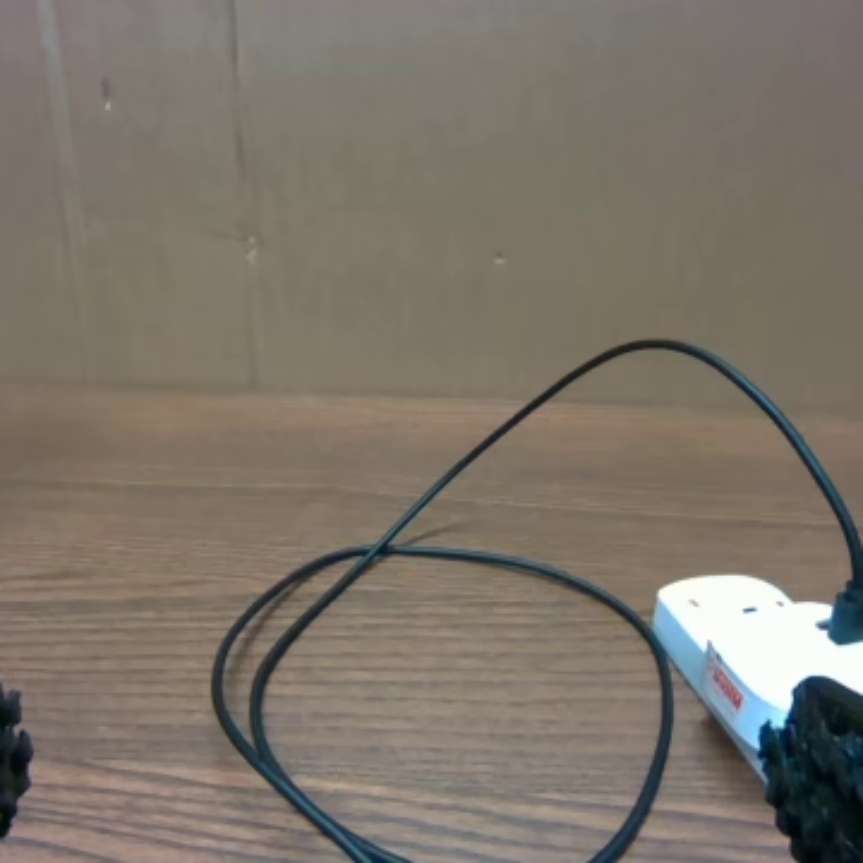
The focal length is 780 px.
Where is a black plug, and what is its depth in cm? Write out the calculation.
Location: (857, 600)
Opposite edges: (843, 642), (860, 585)
Apparent size = sqrt((860 - 843)^2 + (642 - 585)^2) = 59 px
Real size ≈ 2.2 cm
Depth = focal length * real size / apparent size = 780 * 2.2 / 59 = 29.1 cm
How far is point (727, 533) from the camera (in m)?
0.46
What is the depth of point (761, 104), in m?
0.52
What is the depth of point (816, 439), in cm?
56.7
